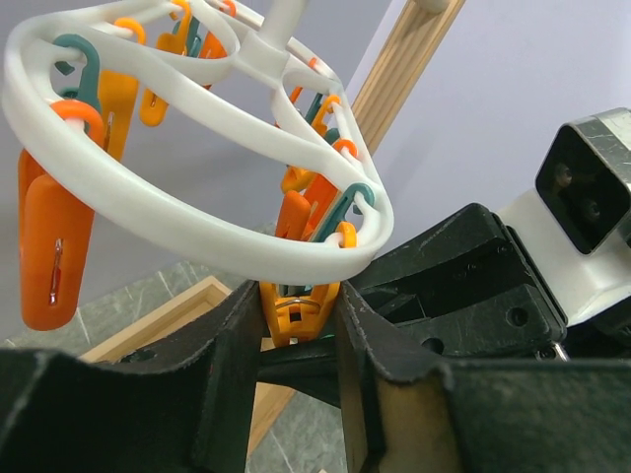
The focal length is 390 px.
- right of the claw: the orange clothespin at column 55, row 221?
- no
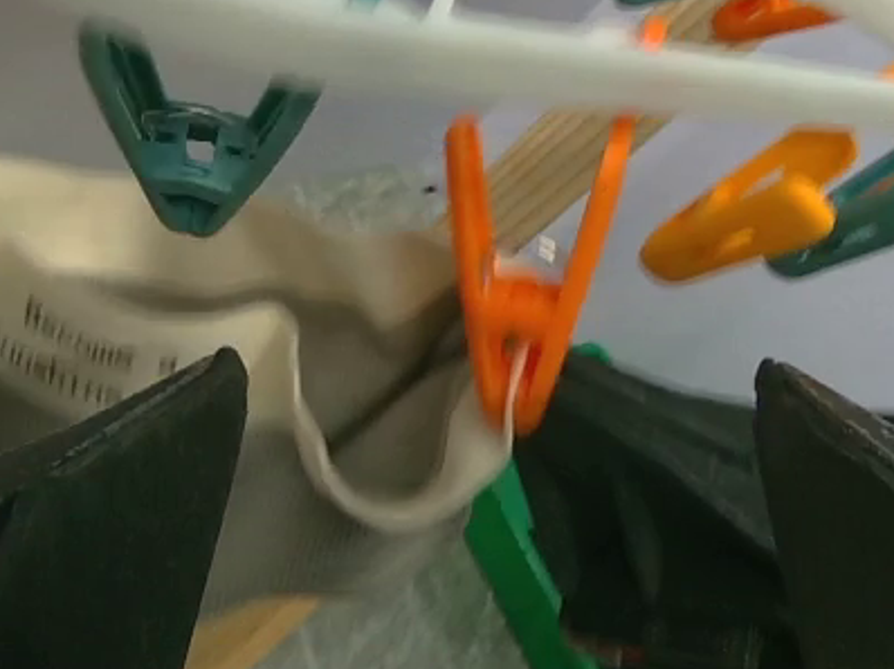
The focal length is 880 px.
- right of the claw: the teal clothespin at column 194, row 194?
- no
